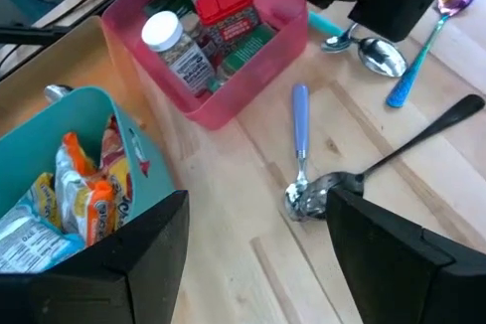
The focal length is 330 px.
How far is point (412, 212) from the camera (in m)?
0.302
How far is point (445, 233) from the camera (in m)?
0.287
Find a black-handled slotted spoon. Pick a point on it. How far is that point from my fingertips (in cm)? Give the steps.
Where the fingertips would meet: pixel (265, 208), depth ≈ 10.9 cm
Black-handled slotted spoon: pixel (470, 104), depth ≈ 31.4 cm
Forward = object depth - fingertip depth = 31.4 - 10.9 = 20.5 cm
Right of the fingertips ≈ 22.1 cm
Down from the fingertips ≈ -6.5 cm
Straight-line distance = √(forward² + right² + down²) = √(20.5² + 22.1² + (-6.5)²) = 30.8 cm
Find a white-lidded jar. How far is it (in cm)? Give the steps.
Location: (168, 41)
Opposite edges: (166, 63), (193, 40)
Size in pixels = √((193 - 166)² + (63 - 40)²) = 35 px
Actual size ≈ 3.9 cm
Distance from the camera = focal length · actual size / size in pixels = 330 · 3.9 / 35 = 36.8 cm
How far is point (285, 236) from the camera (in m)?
0.336
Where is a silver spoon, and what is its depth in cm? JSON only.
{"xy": [296, 188], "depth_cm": 33.7}
